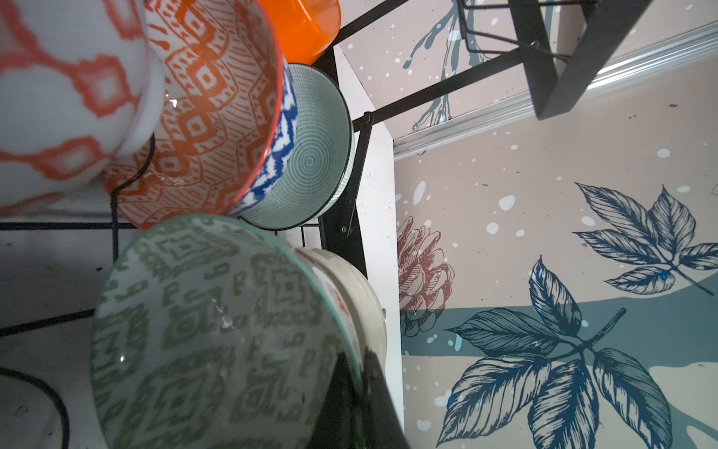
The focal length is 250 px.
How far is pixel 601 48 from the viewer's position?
12.4 cm

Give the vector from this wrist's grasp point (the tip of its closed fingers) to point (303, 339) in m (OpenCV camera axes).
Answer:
(-0.027, 0.007, 0.037)

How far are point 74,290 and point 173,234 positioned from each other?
7.8cm

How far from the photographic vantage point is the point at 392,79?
57.8 centimetres

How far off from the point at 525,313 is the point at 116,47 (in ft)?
1.909

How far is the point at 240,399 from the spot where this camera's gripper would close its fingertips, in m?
0.080

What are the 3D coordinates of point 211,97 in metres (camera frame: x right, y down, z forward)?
(-0.093, -0.073, 0.161)

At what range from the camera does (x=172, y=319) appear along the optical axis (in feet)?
0.407

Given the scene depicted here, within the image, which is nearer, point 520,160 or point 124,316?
point 124,316

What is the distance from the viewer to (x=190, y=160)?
0.163m

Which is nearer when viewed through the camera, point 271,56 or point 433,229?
point 271,56

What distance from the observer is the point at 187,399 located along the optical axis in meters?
0.125

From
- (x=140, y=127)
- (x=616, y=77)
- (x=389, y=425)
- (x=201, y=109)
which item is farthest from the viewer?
(x=616, y=77)

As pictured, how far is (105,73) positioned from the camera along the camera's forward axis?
0.063 metres

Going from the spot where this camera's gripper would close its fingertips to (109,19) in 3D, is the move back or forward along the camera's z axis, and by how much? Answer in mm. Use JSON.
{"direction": "back", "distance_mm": 34}

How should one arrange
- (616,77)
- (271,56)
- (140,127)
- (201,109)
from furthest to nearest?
(616,77), (201,109), (271,56), (140,127)

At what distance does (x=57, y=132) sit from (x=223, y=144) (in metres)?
0.114

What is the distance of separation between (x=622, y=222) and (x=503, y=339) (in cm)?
28.0

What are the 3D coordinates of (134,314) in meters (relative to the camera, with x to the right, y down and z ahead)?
(-0.099, 0.039, 0.112)

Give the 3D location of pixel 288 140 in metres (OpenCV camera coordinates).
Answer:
(-0.032, -0.035, 0.117)

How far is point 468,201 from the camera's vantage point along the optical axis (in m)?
0.591

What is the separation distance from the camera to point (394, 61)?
0.542m

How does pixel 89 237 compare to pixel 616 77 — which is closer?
pixel 89 237

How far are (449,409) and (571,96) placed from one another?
0.516 meters

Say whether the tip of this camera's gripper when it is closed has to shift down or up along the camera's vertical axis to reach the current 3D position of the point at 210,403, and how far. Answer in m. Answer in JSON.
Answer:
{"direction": "down", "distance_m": 0.037}

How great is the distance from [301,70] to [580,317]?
545 millimetres

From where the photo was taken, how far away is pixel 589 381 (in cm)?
39.6
